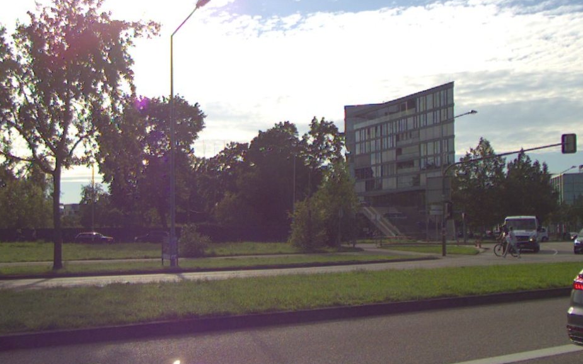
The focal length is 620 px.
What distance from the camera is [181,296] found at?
9.21m

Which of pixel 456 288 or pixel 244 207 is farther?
pixel 244 207

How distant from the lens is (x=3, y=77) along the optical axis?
20.6 meters

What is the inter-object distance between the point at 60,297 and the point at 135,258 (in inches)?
708

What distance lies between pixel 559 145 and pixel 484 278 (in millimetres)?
24914

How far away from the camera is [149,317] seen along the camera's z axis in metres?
7.70

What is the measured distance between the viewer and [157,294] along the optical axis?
962cm

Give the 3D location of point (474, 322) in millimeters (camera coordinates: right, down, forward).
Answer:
(2507, 1916, 9331)

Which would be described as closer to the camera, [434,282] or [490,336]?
[490,336]

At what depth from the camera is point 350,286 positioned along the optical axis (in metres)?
11.3

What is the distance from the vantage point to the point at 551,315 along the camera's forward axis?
21.4ft

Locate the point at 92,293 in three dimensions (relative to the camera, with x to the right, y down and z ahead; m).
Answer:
(-3.11, 1.67, 9.30)

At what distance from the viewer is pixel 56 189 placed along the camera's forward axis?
72.5 feet

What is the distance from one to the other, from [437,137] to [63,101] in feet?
115

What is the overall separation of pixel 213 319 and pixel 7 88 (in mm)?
15662

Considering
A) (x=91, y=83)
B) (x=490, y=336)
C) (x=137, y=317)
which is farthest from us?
(x=91, y=83)

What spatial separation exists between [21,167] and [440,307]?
1838cm

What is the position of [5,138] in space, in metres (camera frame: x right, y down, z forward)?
(-10.91, -1.67, 22.34)

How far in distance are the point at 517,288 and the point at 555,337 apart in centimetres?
687

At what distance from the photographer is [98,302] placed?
26.9 feet

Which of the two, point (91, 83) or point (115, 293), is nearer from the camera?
point (115, 293)

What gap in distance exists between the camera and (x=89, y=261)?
2453 cm

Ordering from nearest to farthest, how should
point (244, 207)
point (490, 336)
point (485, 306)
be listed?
1. point (490, 336)
2. point (485, 306)
3. point (244, 207)
